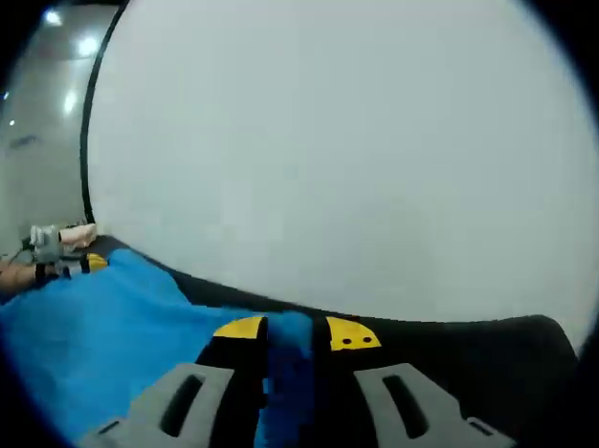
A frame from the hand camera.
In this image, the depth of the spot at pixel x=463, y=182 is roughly 11.5 cm.
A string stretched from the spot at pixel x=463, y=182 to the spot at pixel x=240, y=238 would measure 22.0 cm.
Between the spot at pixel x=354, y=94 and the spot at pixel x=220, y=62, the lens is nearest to the spot at pixel x=354, y=94.
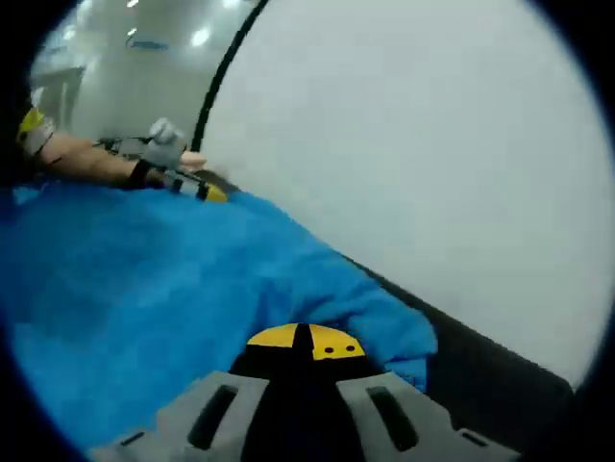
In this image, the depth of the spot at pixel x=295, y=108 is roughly 37.4 cm.
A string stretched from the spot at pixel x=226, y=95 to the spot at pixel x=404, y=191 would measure 78.8 cm.
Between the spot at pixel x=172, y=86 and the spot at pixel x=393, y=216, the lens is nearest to the spot at pixel x=393, y=216.
